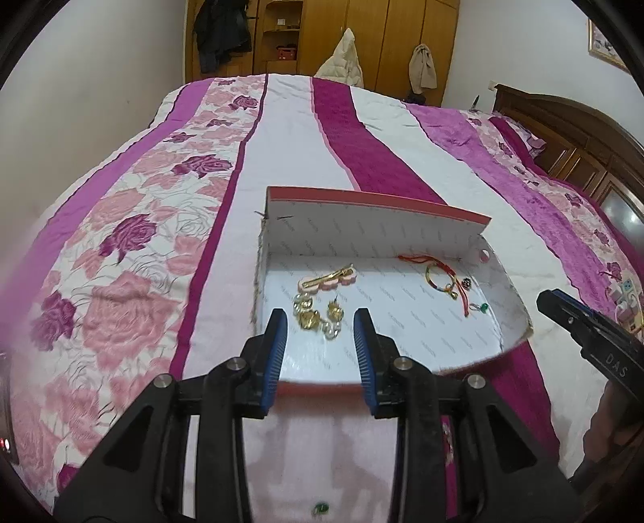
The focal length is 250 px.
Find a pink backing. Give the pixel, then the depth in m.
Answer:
(328, 279), 0.250 m

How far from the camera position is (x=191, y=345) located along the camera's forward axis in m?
0.186

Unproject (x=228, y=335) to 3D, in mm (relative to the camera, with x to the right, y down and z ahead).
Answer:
(-78, 69, 198)

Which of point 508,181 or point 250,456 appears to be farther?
point 508,181

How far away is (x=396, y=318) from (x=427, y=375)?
0.564 feet

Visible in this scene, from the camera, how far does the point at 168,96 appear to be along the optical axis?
0.776 m

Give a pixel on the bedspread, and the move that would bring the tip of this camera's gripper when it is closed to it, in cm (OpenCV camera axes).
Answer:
[282, 153], offset (-7.6, -25.4, 36.2)

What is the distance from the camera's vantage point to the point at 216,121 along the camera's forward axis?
658 millimetres

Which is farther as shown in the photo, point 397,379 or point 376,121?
point 376,121

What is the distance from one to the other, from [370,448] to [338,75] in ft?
8.081

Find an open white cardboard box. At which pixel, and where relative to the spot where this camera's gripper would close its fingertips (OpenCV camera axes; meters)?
(362, 229), offset (0.049, -0.064, 0.135)

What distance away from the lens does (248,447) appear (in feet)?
0.441

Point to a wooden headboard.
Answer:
[572,129]

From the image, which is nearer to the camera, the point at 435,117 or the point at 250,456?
the point at 250,456

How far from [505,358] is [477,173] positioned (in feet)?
2.031

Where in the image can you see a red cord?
(441,282)

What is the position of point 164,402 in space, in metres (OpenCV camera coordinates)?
(-0.046, 0.044, 0.054)

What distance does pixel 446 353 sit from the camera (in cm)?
20.7

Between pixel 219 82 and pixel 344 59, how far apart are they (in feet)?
4.931

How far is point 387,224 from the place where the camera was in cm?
26.1

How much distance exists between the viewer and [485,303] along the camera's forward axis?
9.87 inches

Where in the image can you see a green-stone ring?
(481, 308)

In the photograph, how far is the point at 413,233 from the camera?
273 millimetres
